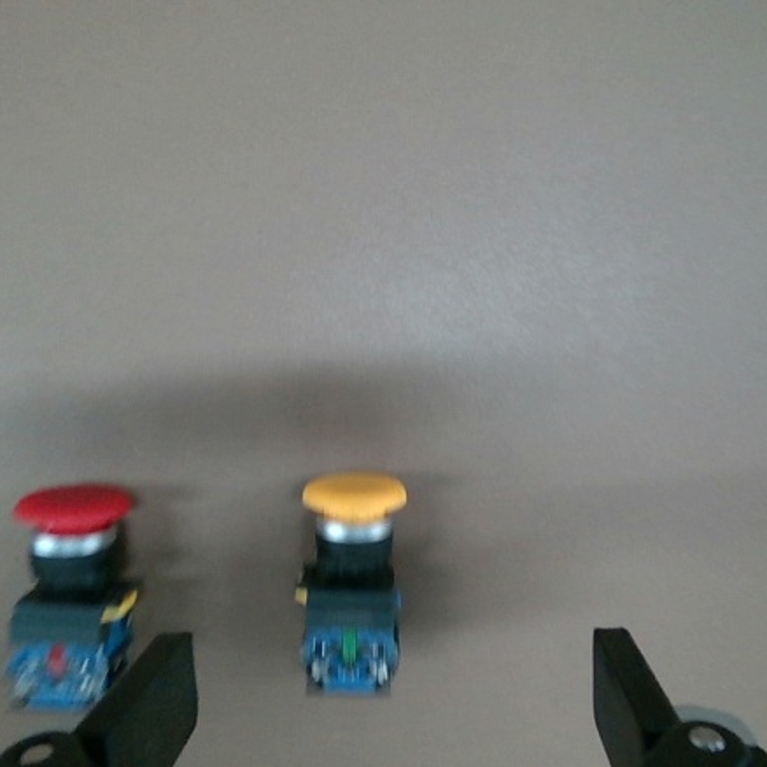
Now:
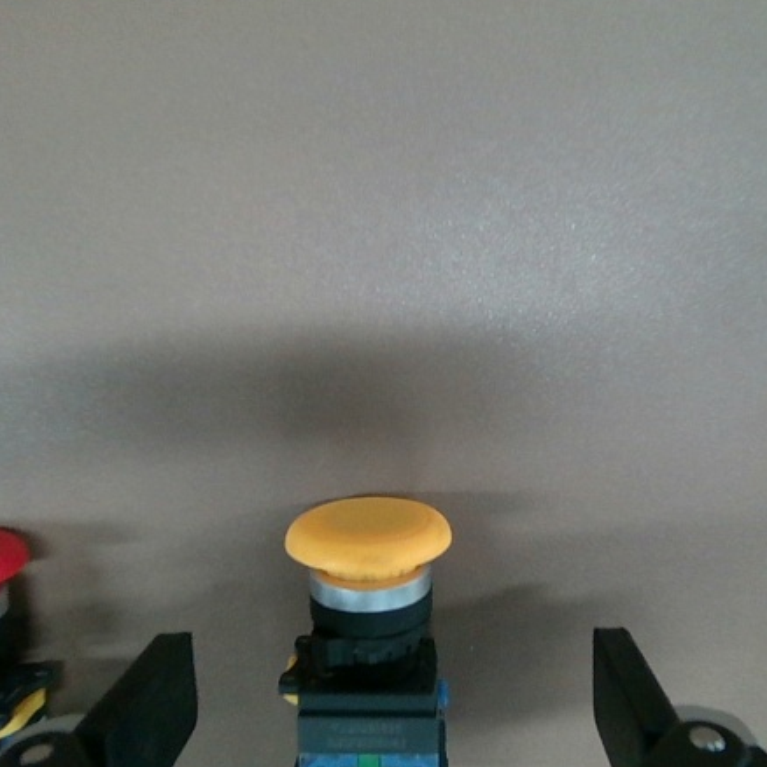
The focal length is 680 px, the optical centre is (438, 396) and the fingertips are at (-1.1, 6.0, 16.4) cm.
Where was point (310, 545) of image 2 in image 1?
[318, 499]
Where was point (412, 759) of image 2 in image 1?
[377, 633]
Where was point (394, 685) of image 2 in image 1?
[367, 585]
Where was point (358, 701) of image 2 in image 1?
[344, 595]
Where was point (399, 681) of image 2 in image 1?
[370, 583]
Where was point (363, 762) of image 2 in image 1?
[346, 634]
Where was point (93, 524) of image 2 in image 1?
[170, 488]
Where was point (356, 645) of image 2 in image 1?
[344, 563]
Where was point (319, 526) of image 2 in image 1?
[323, 489]
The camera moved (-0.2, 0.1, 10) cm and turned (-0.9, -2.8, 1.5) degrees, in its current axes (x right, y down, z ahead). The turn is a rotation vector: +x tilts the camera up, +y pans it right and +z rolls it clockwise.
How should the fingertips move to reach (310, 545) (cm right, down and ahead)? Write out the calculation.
In image 1: (318, 499)
Lens distortion: small
With the camera's turn undone = (318, 499) rotated by (0.9, 2.8, -1.5) degrees = (355, 490)
Shift in y = 490 - 545 = -55 px
Pixels from centre = 490 - 396 = 94 px
Depth = (focal length * move down - pixels from centre * move ahead) / shift = (680 * 0.1 - 94 * 10) / (-55) = (68 - 940) / (-55) = -872 / (-55) = 15.9 cm
Right of the camera = (x - centre x) * depth / focal length = (310 - 438) * 15.9 / 680 = -3.0 cm
Down from the camera = (y - centre y) * depth / focal length = (545 - 396) * 15.9 / 680 = 3.5 cm
Offset = (right, down, depth) - fingertips = (-3.0, 3.5, 15.9) - (-1.1, 6.0, 16.4) = (-1.9, -2.5, -0.5) cm
Between the fingers? no
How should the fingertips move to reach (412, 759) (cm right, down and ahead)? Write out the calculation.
In image 1: (377, 633)
Lens distortion: small
With the camera's turn undone = (377, 633) rotated by (0.9, 2.8, -1.5) degrees = (417, 621)
Shift in y = 621 - 759 = -138 px
Pixels from centre = 621 - 396 = 225 px
Depth = (focal length * move down - pixels from centre * move ahead) / shift = (680 * 0.1 - 225 * 10) / (-138) = (68 - 2250) / (-138) = -2182 / (-138) = 15.8 cm
Right of the camera = (x - centre x) * depth / focal length = (412 - 438) * 15.8 / 680 = -0.6 cm
Down from the camera = (y - centre y) * depth / focal length = (759 - 396) * 15.8 / 680 = 8.4 cm
Offset = (right, down, depth) - fingertips = (-0.6, 8.4, 15.8) - (-1.1, 6.0, 16.4) = (0.5, 2.4, -0.6) cm
Between the fingers? no
